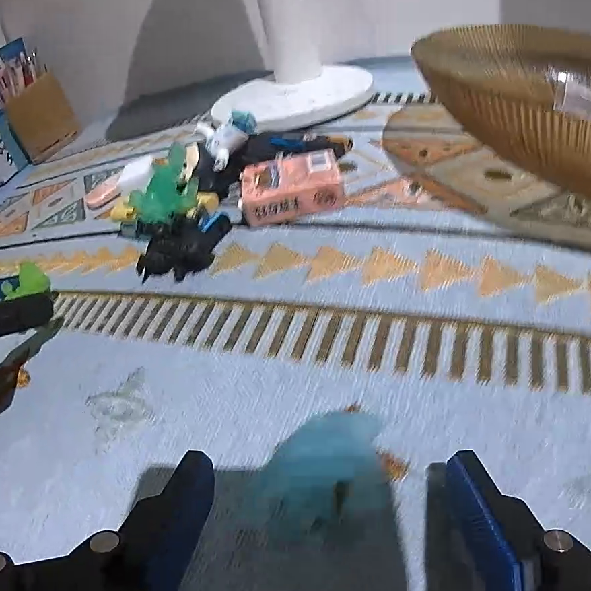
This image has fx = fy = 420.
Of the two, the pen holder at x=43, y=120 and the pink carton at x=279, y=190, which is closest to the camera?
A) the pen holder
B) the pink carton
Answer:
B)
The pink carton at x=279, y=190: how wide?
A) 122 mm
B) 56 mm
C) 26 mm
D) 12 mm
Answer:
B)
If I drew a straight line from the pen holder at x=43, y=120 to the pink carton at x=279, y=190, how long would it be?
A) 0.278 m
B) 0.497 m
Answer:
B)
